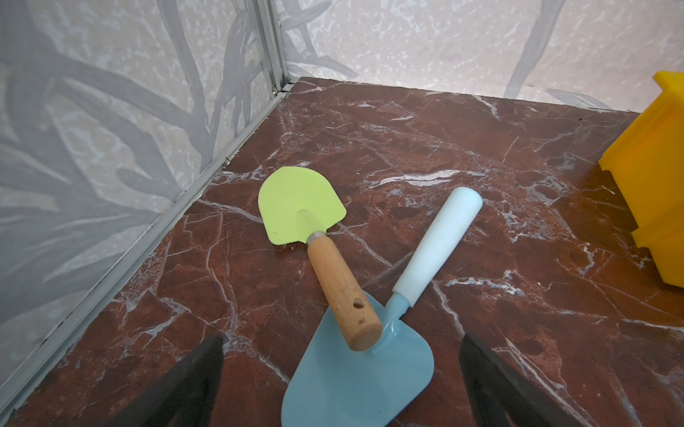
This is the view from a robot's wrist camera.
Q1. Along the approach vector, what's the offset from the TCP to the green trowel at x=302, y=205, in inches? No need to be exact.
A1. approx. 6 inches

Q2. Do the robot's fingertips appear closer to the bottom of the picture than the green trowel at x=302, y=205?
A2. yep

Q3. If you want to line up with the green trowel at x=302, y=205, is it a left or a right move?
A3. left

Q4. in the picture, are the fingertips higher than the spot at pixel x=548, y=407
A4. yep

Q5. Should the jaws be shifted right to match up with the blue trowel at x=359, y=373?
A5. yep

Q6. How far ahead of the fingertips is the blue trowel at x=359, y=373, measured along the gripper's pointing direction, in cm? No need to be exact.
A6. approx. 2 centimetres

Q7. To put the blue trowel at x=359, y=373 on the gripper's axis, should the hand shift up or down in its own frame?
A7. down

